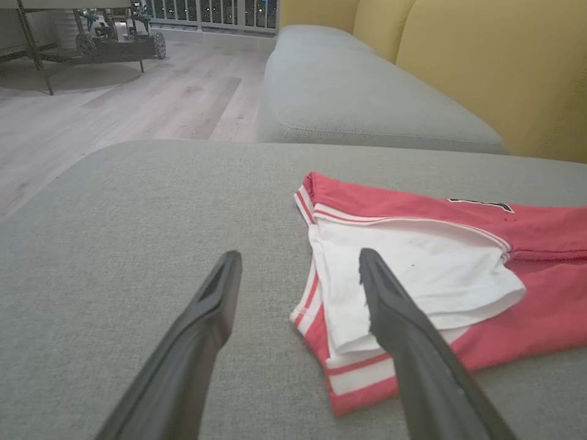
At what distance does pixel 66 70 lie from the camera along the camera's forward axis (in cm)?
211.6

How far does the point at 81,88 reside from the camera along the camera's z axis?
180.9 cm

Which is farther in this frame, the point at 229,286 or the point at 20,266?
the point at 20,266

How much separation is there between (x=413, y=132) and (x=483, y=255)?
0.465 metres

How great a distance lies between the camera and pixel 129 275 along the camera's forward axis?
21.7cm

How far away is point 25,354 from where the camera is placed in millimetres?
170

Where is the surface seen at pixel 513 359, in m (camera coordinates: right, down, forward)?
(0.142, 0.090, 0.183)

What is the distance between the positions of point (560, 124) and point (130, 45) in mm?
2814

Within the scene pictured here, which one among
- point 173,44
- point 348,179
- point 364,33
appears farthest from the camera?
point 173,44

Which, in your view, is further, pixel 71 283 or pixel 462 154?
pixel 462 154

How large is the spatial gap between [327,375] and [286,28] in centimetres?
262.5

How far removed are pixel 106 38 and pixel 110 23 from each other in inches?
5.17

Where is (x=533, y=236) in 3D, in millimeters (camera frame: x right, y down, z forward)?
(213, 14, 256)

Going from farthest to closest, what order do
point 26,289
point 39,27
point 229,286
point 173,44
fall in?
point 173,44 > point 39,27 > point 26,289 > point 229,286

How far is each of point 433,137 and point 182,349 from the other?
2.244 feet

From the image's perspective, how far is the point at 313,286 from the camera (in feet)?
0.705

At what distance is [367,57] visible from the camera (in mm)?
1289

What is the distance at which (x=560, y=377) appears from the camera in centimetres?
17.7

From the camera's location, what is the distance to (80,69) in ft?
7.068

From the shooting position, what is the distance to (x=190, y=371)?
0.064m

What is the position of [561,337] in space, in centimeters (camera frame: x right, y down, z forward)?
(18.2, 7.9, 18.9)

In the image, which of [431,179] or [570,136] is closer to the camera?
[431,179]

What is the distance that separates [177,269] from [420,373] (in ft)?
0.647
